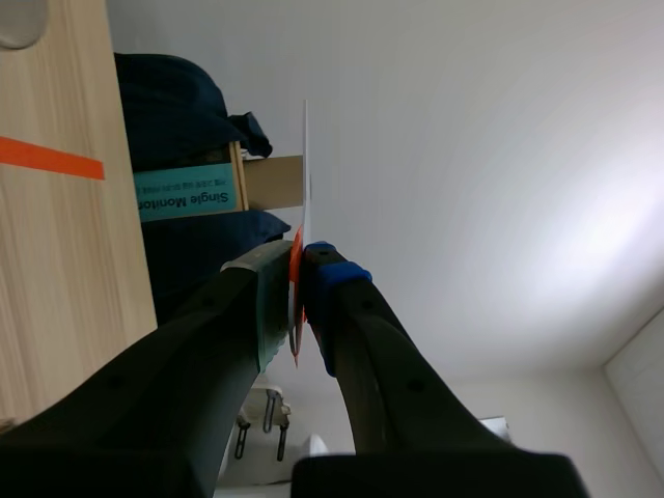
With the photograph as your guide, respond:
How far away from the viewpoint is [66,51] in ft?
1.244

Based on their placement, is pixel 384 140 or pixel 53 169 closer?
pixel 53 169

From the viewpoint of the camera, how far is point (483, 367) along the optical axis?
2.189m

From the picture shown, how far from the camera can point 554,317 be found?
1821mm

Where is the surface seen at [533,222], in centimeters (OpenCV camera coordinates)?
(64.8, -8.0, 133.6)

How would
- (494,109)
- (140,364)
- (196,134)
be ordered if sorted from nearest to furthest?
1. (140,364)
2. (196,134)
3. (494,109)

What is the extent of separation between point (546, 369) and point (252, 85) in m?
2.180

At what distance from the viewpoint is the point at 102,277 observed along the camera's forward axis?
39.3 centimetres

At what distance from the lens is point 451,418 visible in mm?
60

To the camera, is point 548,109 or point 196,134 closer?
point 196,134

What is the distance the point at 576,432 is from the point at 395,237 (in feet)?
5.602

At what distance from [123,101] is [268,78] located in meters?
0.476

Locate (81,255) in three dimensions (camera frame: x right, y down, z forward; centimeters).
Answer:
(-23.3, 0.8, 36.4)

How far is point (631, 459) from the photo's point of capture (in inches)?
81.17

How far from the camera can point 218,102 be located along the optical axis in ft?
2.069

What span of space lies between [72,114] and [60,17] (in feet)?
0.304

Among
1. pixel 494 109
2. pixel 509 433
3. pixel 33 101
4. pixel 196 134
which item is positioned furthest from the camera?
pixel 509 433

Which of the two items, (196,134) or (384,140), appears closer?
(196,134)

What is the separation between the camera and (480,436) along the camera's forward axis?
58 millimetres

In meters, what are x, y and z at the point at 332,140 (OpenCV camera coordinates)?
(-0.015, -0.277, 1.060)

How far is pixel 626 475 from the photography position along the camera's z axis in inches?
79.84

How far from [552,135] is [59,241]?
1142mm

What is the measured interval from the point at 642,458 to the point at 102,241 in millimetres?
2682
